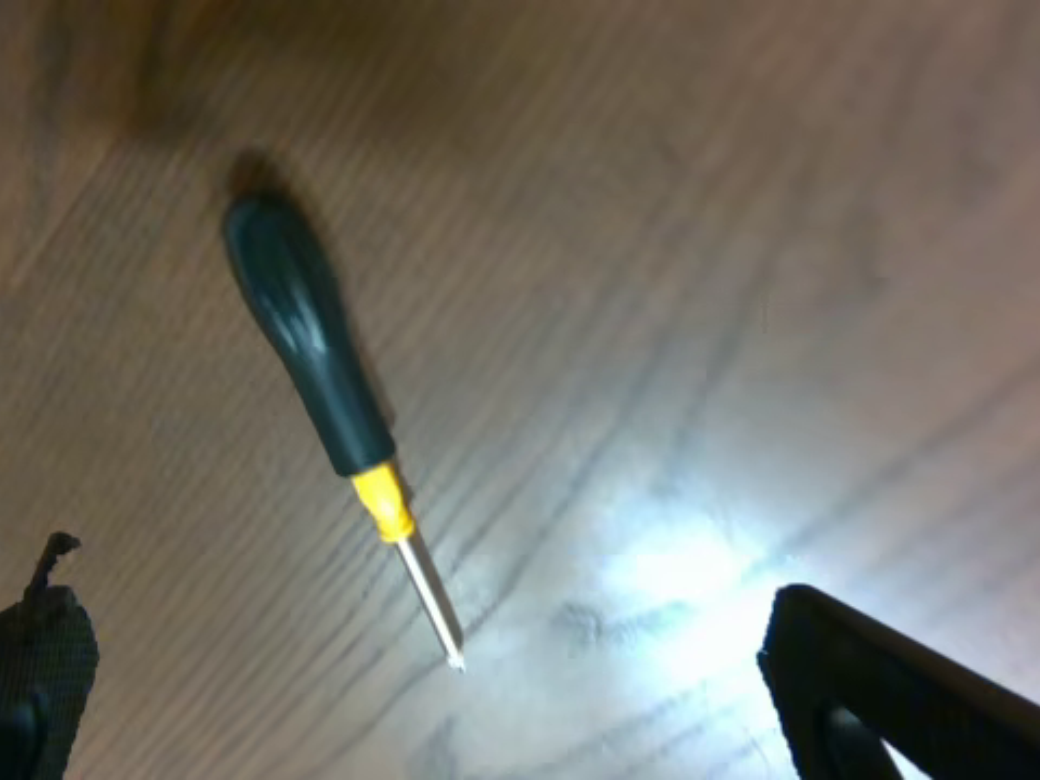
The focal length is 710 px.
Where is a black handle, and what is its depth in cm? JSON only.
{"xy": [278, 256], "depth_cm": 17.3}
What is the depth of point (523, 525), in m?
0.21
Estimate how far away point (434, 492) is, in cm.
20.5
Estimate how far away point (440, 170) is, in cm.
18.1
